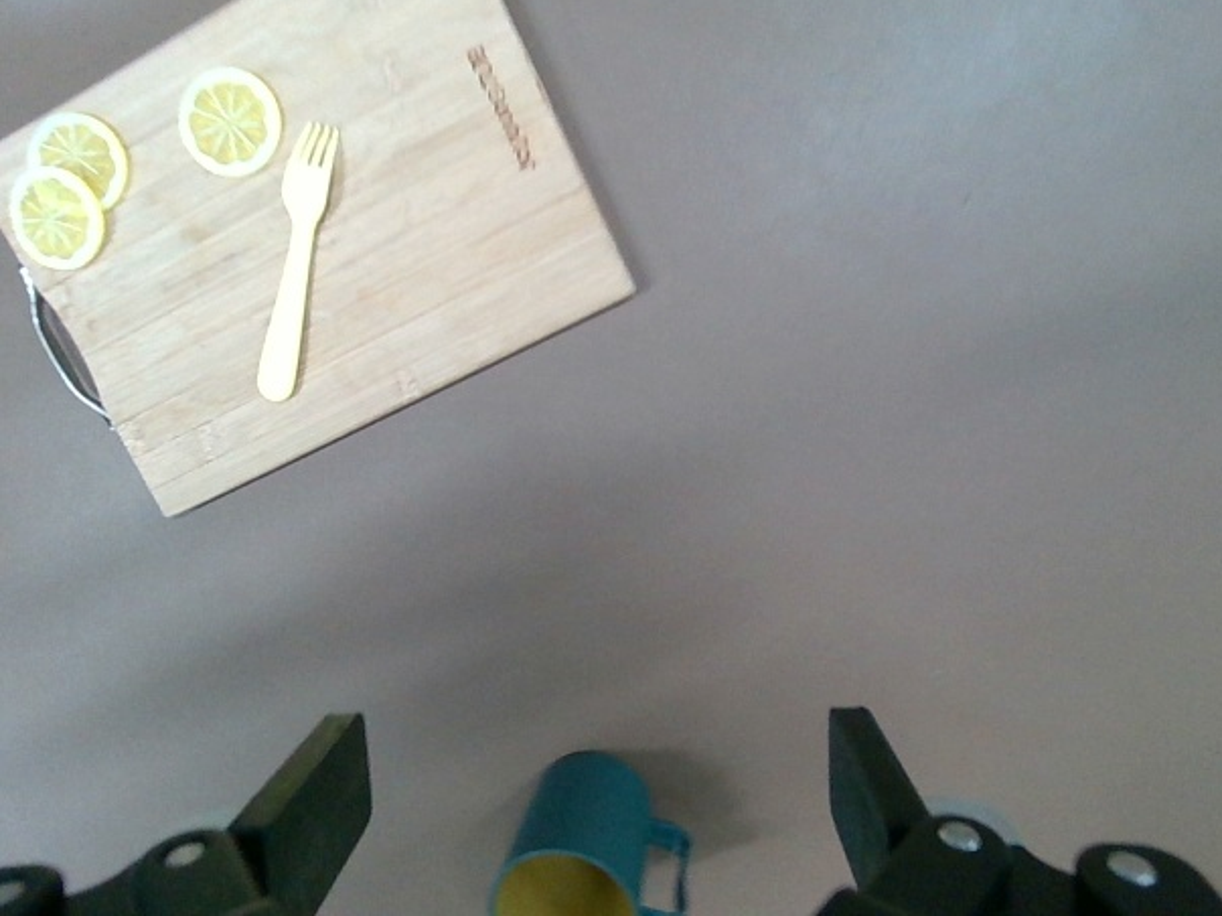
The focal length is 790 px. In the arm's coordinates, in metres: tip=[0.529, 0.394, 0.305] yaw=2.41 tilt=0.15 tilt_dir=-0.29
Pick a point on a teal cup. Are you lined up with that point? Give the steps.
Teal cup: pixel (574, 835)
Spot straight below the gripper: (698, 443)
Offset right in the image: about -0.061 m
Offset up in the image: about -0.197 m
Image right, in the arm's axes = (cos(yaw), sin(yaw)) = (cos(2.41), sin(2.41)) = (-0.744, 0.668)
Image up, in the arm's axes = (-sin(yaw), cos(yaw)) = (-0.668, -0.744)
Move = offset right * image right + offset up * image up = -0.061 * (-0.744, 0.668) + (-0.197) * (-0.668, -0.744) = (0.177, 0.106) m
Goal = tip + move = (0.529, 0.394) + (0.177, 0.106) = (0.706, 0.500) m
Length of the move = sqrt(0.177^2 + 0.106^2) = 0.206 m
Lined up (within 0.02 m)? 0.206 >= 0.02, so no
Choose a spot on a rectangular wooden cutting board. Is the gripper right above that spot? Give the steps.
Rectangular wooden cutting board: pixel (467, 246)
Spot straight below the gripper: (698, 443)
Offset right in the image: about -0.125 m
Offset up in the image: about 0.114 m
Image right, in the arm's axes = (cos(yaw), sin(yaw)) = (cos(2.41), sin(2.41)) = (-0.744, 0.668)
Image up, in the arm's axes = (-sin(yaw), cos(yaw)) = (-0.668, -0.744)
Move = offset right * image right + offset up * image up = -0.125 * (-0.744, 0.668) + 0.114 * (-0.668, -0.744) = (0.017, -0.168) m
Goal = tip + move = (0.529, 0.394) + (0.017, -0.168) = (0.546, 0.226) m
Length of the move = sqrt(0.017^2 + (-0.168)^2) = 0.169 m
Lined up (within 0.02 m)? 0.169 >= 0.02, so no
